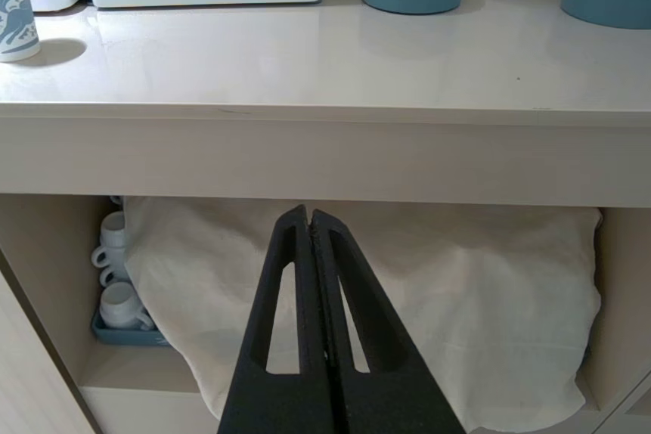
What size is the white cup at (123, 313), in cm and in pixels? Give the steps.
Actual size: about 8.2 cm
Edges: (108, 286), (132, 328)
Size in pixels = sqrt((132 - 108)^2 + (328 - 286)^2) = 48 px
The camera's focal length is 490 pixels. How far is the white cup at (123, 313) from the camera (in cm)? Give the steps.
Distance from the camera = focal length * actual size / size in pixels = 490 * 8.2 / 48 = 83.7 cm
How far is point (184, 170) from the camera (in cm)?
48.9
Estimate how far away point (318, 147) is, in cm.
45.9
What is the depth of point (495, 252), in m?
0.697
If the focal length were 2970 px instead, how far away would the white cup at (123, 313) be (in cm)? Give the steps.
Distance from the camera = focal length * actual size / size in pixels = 2970 * 8.2 / 48 = 507.4 cm
